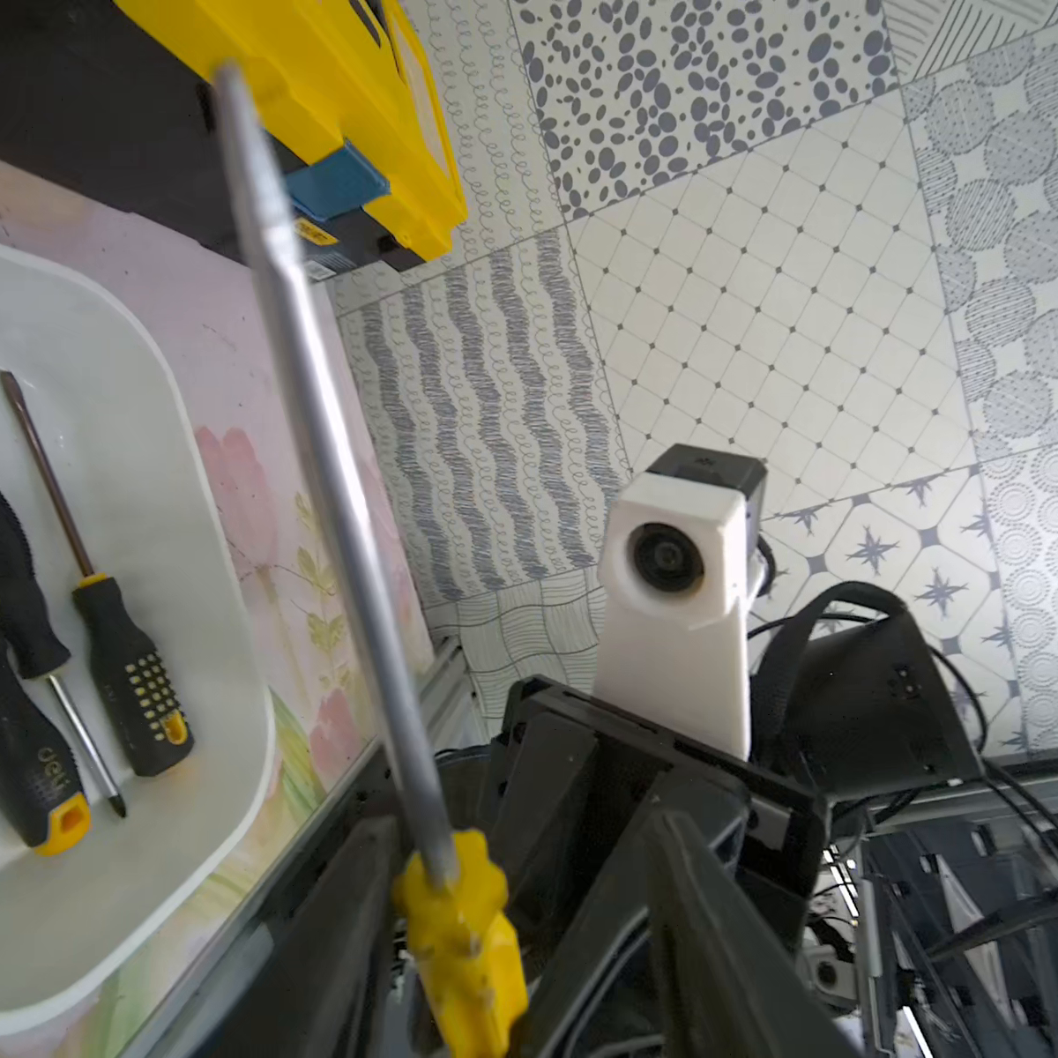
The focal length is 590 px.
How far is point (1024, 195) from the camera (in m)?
0.57
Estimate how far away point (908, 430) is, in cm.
62.0
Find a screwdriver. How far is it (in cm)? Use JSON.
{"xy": [124, 663], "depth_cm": 28.2}
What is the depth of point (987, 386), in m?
0.60
